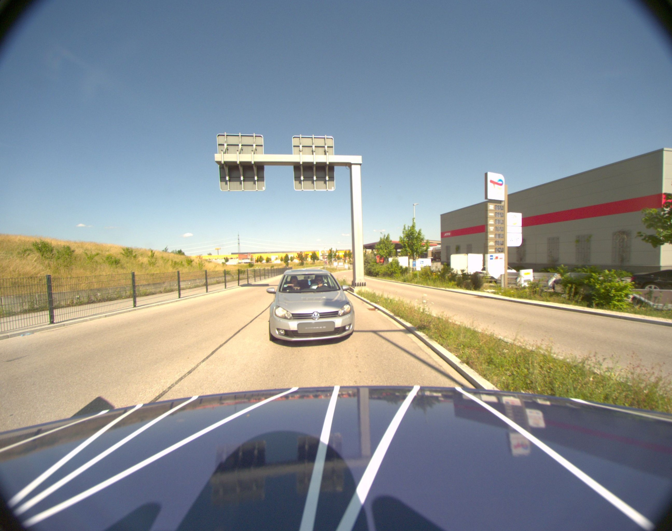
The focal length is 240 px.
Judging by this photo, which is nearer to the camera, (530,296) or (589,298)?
(589,298)

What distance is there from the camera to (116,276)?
19368mm

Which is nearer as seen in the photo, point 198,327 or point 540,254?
point 198,327

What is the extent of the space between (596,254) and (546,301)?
59.2 ft

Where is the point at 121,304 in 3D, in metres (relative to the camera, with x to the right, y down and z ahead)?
(-10.95, 1.82, 11.98)

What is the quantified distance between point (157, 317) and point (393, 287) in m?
13.5

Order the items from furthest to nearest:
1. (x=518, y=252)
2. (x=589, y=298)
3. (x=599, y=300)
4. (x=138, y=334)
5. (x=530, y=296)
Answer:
(x=518, y=252), (x=530, y=296), (x=589, y=298), (x=599, y=300), (x=138, y=334)

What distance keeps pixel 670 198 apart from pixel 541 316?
560 cm

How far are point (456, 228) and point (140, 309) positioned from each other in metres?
39.2

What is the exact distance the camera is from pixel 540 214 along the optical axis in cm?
2442

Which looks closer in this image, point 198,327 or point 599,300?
point 198,327

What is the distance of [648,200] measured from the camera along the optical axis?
1699 cm

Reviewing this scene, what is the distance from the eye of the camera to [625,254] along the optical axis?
1827cm

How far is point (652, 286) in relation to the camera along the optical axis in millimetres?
12091

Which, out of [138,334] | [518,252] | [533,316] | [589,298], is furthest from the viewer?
[518,252]

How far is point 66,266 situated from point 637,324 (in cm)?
2867

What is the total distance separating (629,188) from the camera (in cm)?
1792

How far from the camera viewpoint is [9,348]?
507 cm

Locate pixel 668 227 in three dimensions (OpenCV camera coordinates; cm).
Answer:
(1092, -134, 778)

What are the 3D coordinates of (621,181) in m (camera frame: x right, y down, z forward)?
(22.08, -6.76, 18.33)

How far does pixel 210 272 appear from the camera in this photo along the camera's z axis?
3627 centimetres

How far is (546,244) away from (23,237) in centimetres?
5057

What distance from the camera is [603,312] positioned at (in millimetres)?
7989
